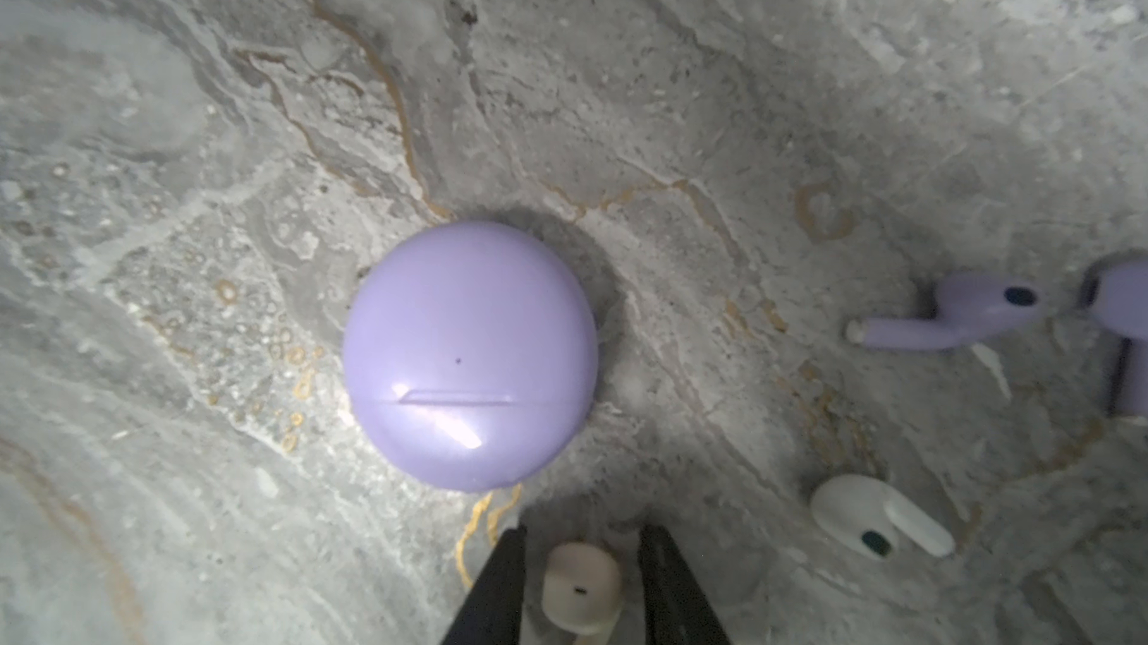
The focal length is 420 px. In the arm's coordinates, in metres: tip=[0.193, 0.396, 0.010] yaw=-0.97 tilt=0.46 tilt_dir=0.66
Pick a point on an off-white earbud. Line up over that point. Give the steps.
Off-white earbud: at (583, 582)
Where the gripper would land: (580, 554)
Offset right in the image ≈ 0.000 m
Offset up in the image ≈ -0.004 m
Image right, in the arm's axes = (cos(yaw), sin(yaw)) = (cos(-0.97), sin(-0.97)) = (0.565, -0.825)
Image up, in the arm's axes = (-sin(yaw), cos(yaw)) = (0.825, 0.565)
Move = offset right * image right + offset up * image up = 0.000 * (0.565, -0.825) + (-0.004) * (0.825, 0.565) = (-0.003, -0.002) m
New position = tip + move = (0.193, 0.396) + (-0.003, -0.002) = (0.190, 0.394) m
Distance to move = sqrt((-0.003)^2 + (-0.002)^2) = 0.004 m
Lined up already (within 0.02 m)? 0.004 < 0.02, so yes
